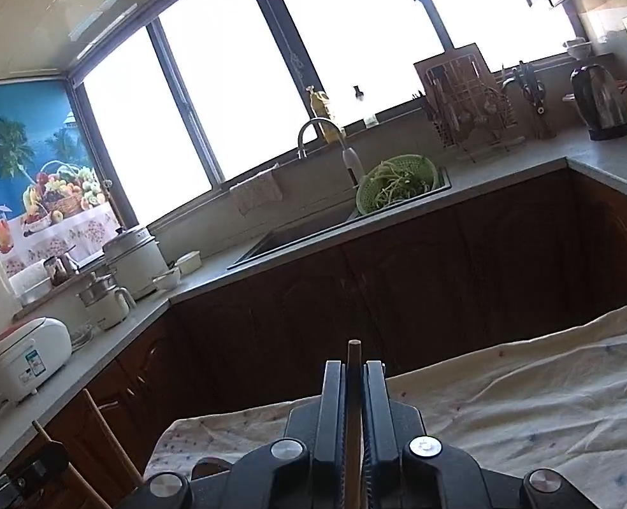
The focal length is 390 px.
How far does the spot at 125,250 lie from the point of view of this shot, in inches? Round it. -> About 65 in.
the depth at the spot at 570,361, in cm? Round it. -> About 33 cm.
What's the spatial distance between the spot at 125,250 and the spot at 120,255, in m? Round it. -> About 0.03 m.
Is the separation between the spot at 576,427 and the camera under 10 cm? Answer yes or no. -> No.
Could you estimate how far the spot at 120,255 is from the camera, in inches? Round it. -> About 65 in.
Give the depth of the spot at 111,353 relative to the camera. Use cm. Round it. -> About 112 cm.
